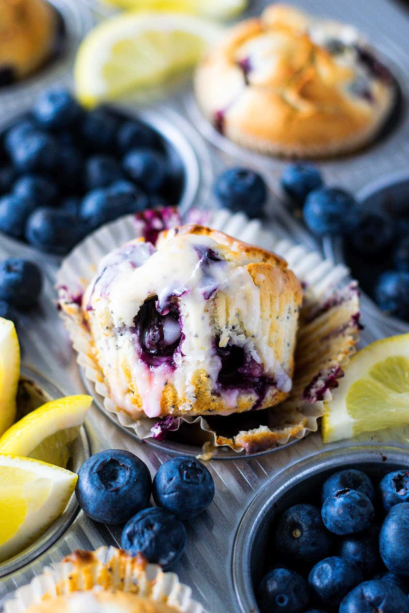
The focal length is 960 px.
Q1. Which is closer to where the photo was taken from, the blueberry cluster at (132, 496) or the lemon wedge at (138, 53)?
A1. the blueberry cluster

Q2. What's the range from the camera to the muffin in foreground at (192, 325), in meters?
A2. 0.245 meters

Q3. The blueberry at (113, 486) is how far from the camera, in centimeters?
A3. 23.4 centimeters

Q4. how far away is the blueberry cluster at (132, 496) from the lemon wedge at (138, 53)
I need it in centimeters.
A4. 19.7 centimeters

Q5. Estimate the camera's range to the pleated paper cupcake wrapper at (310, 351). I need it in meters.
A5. 0.279 meters

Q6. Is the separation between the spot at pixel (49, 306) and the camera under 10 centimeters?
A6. nope

